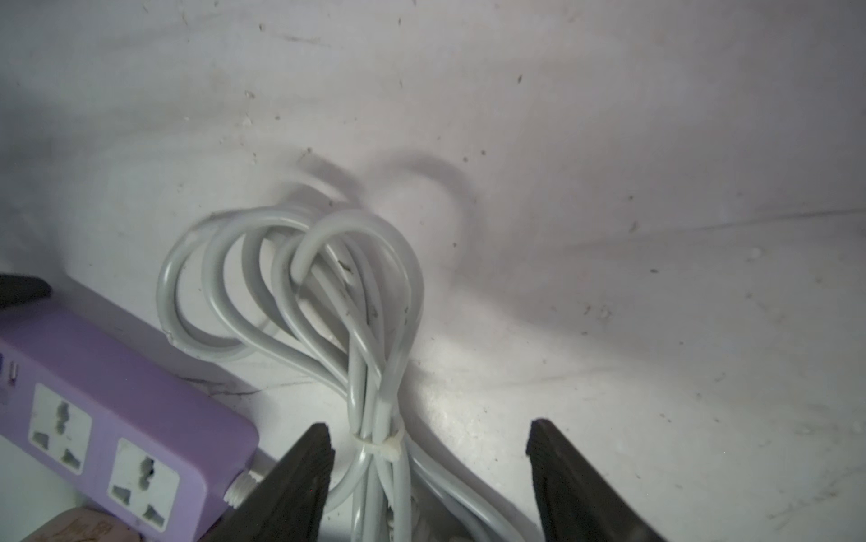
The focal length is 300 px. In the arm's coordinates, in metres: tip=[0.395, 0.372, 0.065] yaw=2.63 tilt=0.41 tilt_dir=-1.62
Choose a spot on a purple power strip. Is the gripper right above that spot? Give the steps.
Purple power strip: pixel (151, 448)
Going straight down, the gripper lands at: (448, 378)
Gap right in the image ~ -0.130 m
Gap up in the image ~ -0.030 m
Image right, in the arm's axes = (cos(yaw), sin(yaw)) = (cos(2.63), sin(2.63)) = (-0.872, 0.490)
Image up, in the arm's axes = (-sin(yaw), cos(yaw)) = (-0.490, -0.872)
Move = gap right * image right + gap up * image up = -0.130 * (-0.872, 0.490) + (-0.030) * (-0.490, -0.872) = (0.128, -0.038) m
New position = tip + move = (0.395, 0.372) + (0.128, -0.038) = (0.523, 0.334) m
Distance to move = sqrt(0.128**2 + (-0.038)**2) = 0.134 m
Lined up (within 0.02 m)? 0.134 >= 0.02, so no
